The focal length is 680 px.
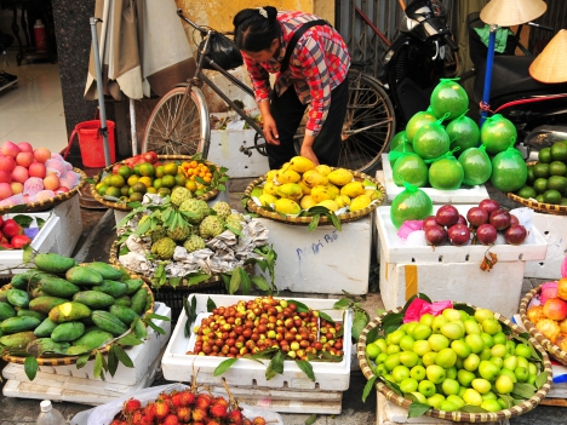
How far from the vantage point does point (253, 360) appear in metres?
3.20

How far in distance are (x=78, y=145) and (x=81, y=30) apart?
1.08 m

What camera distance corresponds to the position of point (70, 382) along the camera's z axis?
11.1ft

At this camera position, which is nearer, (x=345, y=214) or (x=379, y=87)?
(x=345, y=214)

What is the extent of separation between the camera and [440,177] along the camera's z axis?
14.1ft

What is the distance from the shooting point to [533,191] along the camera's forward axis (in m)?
4.38

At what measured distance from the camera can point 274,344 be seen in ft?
10.7

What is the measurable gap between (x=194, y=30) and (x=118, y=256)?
9.41 feet

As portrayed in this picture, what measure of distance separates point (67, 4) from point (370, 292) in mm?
3787

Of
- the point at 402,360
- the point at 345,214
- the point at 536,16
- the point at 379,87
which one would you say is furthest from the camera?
the point at 379,87

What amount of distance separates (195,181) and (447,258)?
74.0 inches

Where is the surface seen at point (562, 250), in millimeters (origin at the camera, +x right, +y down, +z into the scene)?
(1739, 236, 4276)

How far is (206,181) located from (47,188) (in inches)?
43.6

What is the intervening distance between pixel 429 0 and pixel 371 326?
11.5ft

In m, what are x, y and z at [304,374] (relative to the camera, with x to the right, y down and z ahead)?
(0.10, 0.76, 3.18)

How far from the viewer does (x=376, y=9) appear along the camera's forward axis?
21.3ft

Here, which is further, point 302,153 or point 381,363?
point 302,153

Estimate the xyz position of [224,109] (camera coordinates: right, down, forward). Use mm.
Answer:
(-544, -948, 6336)

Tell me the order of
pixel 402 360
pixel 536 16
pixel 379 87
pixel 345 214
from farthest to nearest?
1. pixel 379 87
2. pixel 536 16
3. pixel 345 214
4. pixel 402 360

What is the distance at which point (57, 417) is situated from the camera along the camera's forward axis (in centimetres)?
277

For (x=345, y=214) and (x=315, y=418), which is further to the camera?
(x=345, y=214)

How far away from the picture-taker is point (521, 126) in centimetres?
533

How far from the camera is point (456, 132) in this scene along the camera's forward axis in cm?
450
